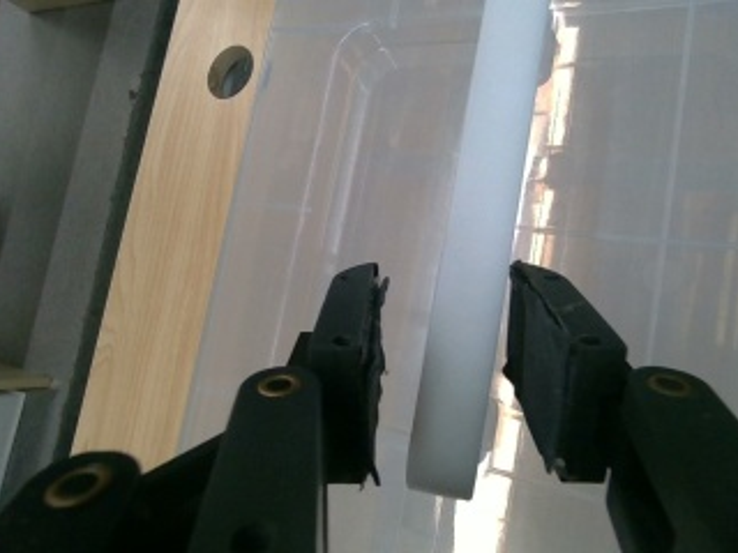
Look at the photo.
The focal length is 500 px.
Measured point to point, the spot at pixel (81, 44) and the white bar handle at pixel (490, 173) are 186.7 centimeters apart.
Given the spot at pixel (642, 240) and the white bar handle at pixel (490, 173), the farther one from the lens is the spot at pixel (642, 240).
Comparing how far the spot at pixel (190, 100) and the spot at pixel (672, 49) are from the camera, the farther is the spot at pixel (190, 100).
